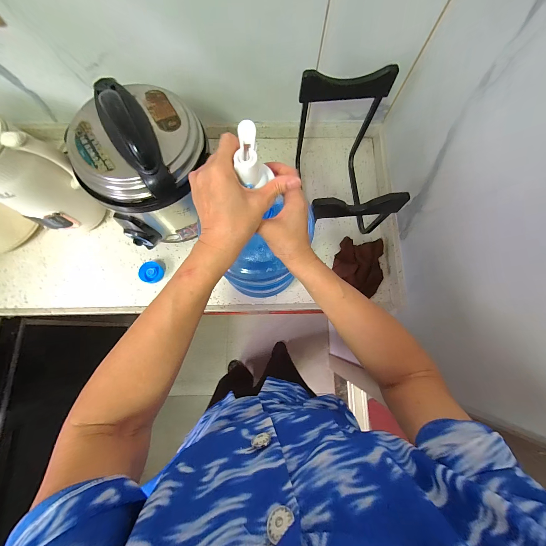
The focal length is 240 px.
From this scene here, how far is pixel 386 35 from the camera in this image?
50.2cm

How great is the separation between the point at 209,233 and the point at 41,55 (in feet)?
2.184

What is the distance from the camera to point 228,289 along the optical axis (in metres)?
0.650

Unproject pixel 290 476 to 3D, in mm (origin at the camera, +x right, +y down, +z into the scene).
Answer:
(16, 184, 217)

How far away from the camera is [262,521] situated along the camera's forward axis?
18.3cm

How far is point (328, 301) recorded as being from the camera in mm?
332

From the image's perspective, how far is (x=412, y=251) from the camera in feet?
1.887

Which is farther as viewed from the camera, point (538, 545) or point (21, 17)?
point (21, 17)

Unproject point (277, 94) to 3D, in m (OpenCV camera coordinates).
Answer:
(0.012, -0.498, 0.667)

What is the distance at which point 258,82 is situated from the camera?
655 millimetres

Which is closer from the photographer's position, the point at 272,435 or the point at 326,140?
the point at 272,435

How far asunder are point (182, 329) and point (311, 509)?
0.639 ft

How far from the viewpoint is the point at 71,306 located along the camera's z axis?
632 mm

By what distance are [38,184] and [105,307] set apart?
0.311m

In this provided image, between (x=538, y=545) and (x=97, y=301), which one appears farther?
(x=97, y=301)

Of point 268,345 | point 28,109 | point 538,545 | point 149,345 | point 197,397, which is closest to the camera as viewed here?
point 538,545

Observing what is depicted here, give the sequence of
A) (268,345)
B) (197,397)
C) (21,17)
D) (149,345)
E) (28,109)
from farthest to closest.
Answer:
(268,345), (197,397), (28,109), (21,17), (149,345)

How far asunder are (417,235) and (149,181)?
579 mm

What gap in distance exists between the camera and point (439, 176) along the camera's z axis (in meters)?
0.486

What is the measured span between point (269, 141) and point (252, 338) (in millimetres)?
991

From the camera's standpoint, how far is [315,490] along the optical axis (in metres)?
0.201

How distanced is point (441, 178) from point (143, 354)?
591 millimetres

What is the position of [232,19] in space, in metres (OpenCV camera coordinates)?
(-0.094, -0.592, 0.559)
